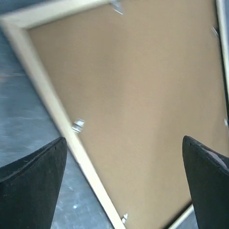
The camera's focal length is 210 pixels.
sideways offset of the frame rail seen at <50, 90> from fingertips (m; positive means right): -0.088
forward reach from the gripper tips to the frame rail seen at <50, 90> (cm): 9.7
